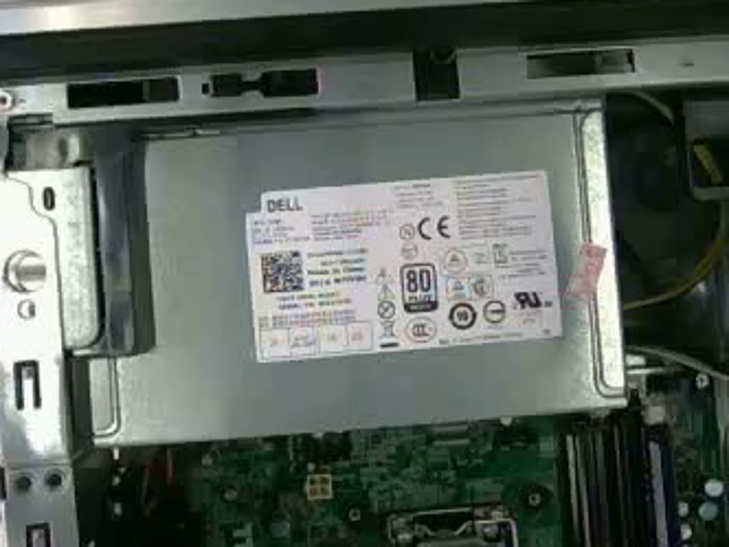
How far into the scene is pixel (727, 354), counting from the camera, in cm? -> 37.5 cm
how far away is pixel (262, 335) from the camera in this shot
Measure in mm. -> 217 mm
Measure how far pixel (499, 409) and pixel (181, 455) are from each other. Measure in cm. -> 17.5 cm
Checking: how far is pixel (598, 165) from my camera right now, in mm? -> 226 mm
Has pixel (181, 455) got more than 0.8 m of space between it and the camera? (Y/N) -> N
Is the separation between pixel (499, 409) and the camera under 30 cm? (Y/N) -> Y
